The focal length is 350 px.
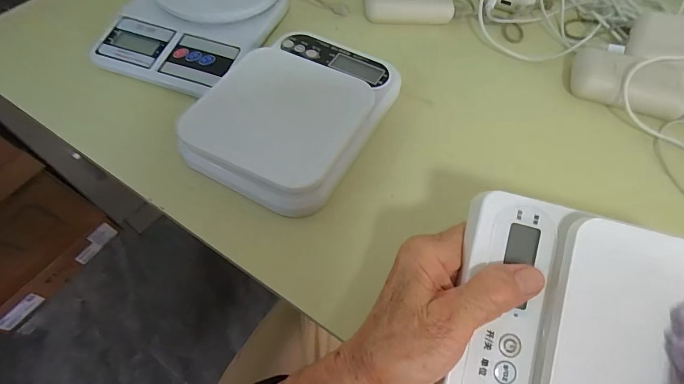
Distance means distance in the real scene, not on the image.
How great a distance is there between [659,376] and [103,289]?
1.217 m

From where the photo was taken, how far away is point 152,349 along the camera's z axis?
0.942 metres

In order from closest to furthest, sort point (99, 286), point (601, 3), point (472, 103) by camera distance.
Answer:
point (472, 103), point (601, 3), point (99, 286)

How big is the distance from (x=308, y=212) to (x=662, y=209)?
0.309 meters

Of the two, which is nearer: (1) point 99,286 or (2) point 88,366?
(2) point 88,366

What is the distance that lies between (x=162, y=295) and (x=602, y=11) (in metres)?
1.161

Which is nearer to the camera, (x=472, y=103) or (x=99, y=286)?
(x=472, y=103)

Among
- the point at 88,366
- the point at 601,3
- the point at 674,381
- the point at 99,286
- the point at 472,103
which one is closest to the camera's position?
the point at 674,381

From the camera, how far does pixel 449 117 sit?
0.352 metres

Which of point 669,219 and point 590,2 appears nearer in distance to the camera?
point 669,219

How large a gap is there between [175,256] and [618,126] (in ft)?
3.582

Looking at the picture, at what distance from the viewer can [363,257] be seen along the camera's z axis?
0.896ft

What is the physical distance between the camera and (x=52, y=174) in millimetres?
858

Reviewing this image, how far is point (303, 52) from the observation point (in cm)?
36.8

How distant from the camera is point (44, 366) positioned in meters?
0.939

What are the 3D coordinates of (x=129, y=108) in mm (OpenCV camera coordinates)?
(-404, -159, 674)

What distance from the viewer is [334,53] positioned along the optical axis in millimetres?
370

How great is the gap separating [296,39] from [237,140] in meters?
0.157

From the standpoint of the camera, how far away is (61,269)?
3.392ft

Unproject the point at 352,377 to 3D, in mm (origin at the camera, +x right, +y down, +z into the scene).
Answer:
(6, 100, 190)

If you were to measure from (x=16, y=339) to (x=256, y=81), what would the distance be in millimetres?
1192

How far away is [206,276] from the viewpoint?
40.06 inches

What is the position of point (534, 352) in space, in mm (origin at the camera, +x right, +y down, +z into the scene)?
(108, 90, 198)
